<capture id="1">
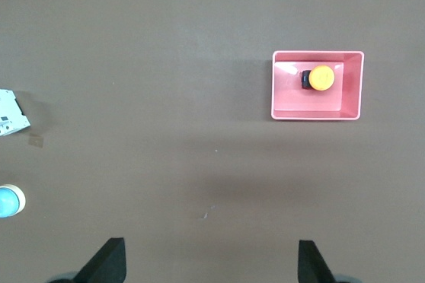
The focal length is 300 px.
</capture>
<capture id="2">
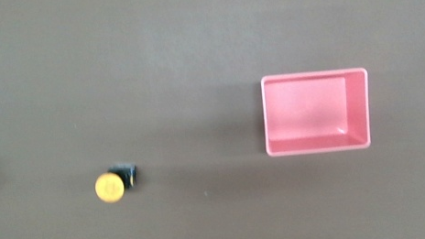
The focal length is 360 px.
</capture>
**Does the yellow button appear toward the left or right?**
left

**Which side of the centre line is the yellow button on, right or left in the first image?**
right

